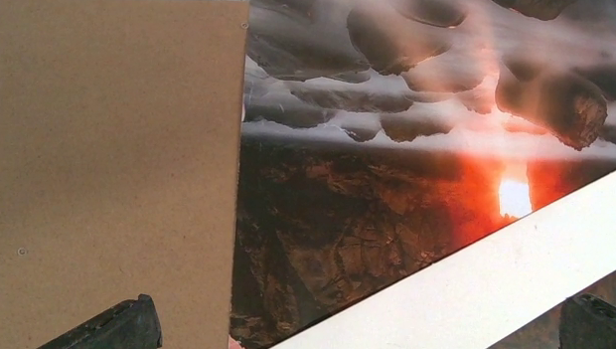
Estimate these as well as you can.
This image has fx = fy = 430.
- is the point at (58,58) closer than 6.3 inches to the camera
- No
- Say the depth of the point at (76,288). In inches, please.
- Roughly 7.7 inches
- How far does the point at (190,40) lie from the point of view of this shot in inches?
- Roughly 8.6 inches
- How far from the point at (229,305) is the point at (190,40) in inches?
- Roughly 5.1 inches
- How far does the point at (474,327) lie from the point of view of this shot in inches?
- Roughly 8.5 inches
